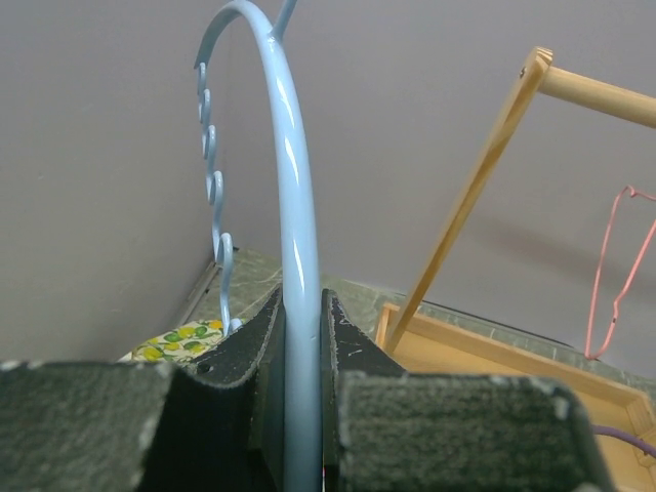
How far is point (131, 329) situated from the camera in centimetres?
61.6

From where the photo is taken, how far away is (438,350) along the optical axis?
0.840 m

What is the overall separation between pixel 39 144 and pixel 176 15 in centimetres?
25.0

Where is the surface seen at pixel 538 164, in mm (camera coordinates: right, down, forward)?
(377, -150, 708)

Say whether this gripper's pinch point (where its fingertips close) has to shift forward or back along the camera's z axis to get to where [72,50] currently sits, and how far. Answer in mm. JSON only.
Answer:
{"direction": "forward", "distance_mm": 198}

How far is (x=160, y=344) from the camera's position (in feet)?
1.769

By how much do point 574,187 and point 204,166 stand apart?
667 mm

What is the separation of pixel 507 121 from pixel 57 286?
527mm

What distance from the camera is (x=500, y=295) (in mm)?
908

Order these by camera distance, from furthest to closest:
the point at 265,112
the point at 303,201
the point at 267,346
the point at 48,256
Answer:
1. the point at 265,112
2. the point at 48,256
3. the point at 303,201
4. the point at 267,346

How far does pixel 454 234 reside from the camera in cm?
55.5

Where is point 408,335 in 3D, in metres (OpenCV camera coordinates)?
(0.174, 0.184, 0.850)

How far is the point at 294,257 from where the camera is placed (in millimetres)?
122

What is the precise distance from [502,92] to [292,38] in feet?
1.151

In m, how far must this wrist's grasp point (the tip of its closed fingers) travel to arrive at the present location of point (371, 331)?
0.719

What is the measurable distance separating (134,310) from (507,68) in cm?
68.3

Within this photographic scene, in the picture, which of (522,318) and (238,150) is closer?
(238,150)

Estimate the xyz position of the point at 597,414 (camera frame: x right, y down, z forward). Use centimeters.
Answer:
(54.5, 33.5, 79.9)

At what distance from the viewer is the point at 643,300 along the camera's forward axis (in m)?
0.827

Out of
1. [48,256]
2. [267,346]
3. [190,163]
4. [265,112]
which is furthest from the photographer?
[265,112]

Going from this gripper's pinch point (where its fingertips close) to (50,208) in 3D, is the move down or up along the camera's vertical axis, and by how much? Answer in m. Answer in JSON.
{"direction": "up", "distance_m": 0.056}

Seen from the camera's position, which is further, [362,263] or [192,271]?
[362,263]

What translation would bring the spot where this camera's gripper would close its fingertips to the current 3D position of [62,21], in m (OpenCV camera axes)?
(-0.214, -0.207, 0.180)

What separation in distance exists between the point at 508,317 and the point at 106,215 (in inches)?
33.86

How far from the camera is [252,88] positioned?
0.703 m

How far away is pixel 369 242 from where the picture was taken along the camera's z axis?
34.39 inches

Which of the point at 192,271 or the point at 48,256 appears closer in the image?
the point at 48,256
